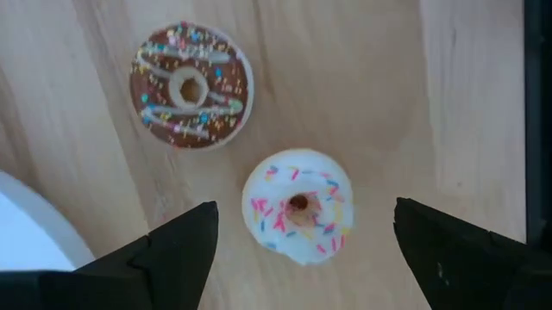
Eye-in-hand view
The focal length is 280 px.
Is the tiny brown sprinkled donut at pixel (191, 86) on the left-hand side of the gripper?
yes

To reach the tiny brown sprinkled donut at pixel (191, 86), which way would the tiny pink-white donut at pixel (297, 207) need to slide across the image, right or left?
left

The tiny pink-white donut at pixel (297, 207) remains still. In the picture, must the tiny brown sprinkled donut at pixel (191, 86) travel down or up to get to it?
down

